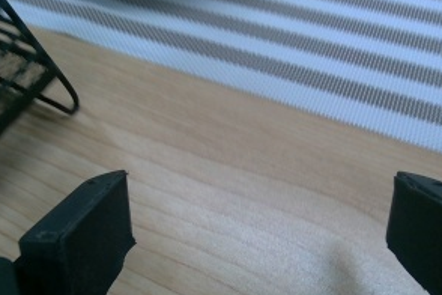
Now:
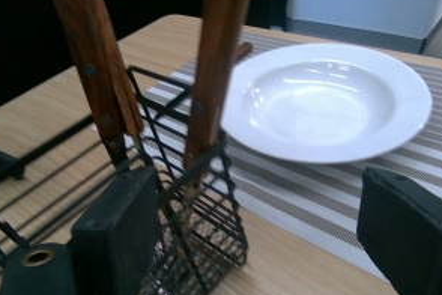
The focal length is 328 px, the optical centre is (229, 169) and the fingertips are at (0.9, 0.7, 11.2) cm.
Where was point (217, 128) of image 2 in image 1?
out of view
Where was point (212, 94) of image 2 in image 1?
out of view
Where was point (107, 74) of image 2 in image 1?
out of view
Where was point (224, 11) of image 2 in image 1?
out of view
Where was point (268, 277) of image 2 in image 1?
[114, 123]
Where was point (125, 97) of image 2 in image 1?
out of view
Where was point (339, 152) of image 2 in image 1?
out of view
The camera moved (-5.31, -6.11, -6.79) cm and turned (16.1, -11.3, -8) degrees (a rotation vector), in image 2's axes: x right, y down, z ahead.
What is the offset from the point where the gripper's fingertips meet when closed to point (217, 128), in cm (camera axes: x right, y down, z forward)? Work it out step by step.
In image 1: out of view, so can't triangulate
Depth ≈ 14.5 cm
Right of the camera = (x - centre x) * depth / focal length = (217 - 229) * 14.5 / 328 = -0.5 cm
Down from the camera = (y - centre y) * depth / focal length = (128 - 169) * 14.5 / 328 = -1.8 cm
Offset = (right, down, depth) - fingertips = (-0.5, -1.8, 14.5) - (0.9, 0.7, 11.2) = (-1.4, -2.5, 3.3) cm
Between the fingers? no
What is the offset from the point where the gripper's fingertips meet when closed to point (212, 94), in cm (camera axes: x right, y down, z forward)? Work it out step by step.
In image 1: out of view, so can't triangulate
Depth ≈ 13.1 cm
Right of the camera = (x - centre x) * depth / focal length = (212 - 229) * 13.1 / 328 = -0.7 cm
Down from the camera = (y - centre y) * depth / focal length = (94 - 169) * 13.1 / 328 = -3.0 cm
Offset = (right, down, depth) - fingertips = (-0.7, -3.0, 13.1) - (0.9, 0.7, 11.2) = (-1.6, -3.7, 1.9) cm
Between the fingers? no
